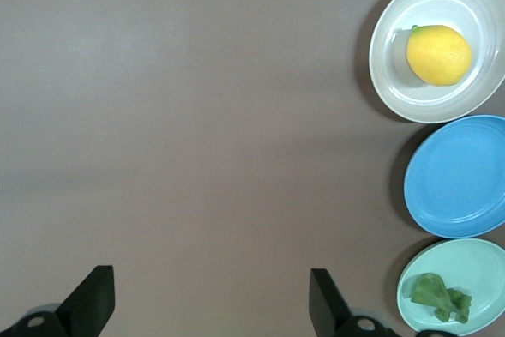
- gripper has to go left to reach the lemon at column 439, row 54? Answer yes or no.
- no
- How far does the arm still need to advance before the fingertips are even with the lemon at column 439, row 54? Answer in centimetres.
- 26.1 cm
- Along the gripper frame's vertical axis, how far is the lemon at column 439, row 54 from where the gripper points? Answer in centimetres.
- 17.0 cm up
